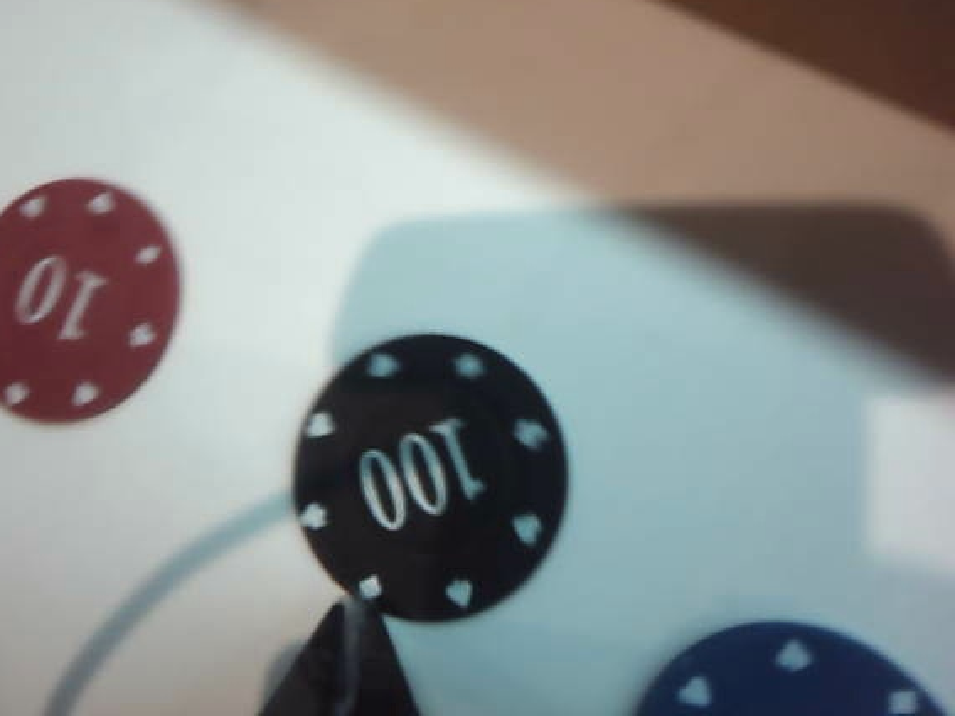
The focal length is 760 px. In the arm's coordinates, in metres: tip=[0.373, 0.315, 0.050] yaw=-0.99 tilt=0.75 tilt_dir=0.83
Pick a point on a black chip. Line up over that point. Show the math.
Black chip: pixel (433, 455)
Spot straight below the gripper: (377, 592)
Offset right in the picture ≈ 0.008 m
Offset up in the picture ≈ 0.019 m
Picture right, in the arm's axes = (cos(yaw), sin(yaw)) = (cos(-0.99), sin(-0.99)) = (0.549, -0.836)
Picture up, in the arm's axes = (-sin(yaw), cos(yaw)) = (0.836, 0.549)
Move = offset right * picture right + offset up * picture up = 0.008 * (0.549, -0.836) + 0.019 * (0.836, 0.549) = (0.020, 0.004) m
New position = tip + move = (0.373, 0.315) + (0.020, 0.004) = (0.393, 0.319) m
Distance to move = sqrt(0.020^2 + 0.004^2) = 0.02040 m
Lined up before the move (within 0.02 m)? 0.02040 >= 0.02, so no
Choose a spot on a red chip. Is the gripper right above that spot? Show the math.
Red chip: pixel (69, 293)
Spot straight below the gripper: (377, 592)
Offset right in the picture ≈ -0.052 m
Offset up in the picture ≈ 0.043 m
Picture right, in the arm's axes = (cos(yaw), sin(yaw)) = (cos(-0.99), sin(-0.99)) = (0.549, -0.836)
Picture up, in the arm's axes = (-sin(yaw), cos(yaw)) = (0.836, 0.549)
Move = offset right * picture right + offset up * picture up = -0.052 * (0.549, -0.836) + 0.043 * (0.836, 0.549) = (0.007, 0.067) m
New position = tip + move = (0.373, 0.315) + (0.007, 0.067) = (0.380, 0.382) m
Distance to move = sqrt(0.007^2 + 0.067^2) = 0.067 m
Lined up (within 0.02 m)? 0.067 >= 0.02, so no
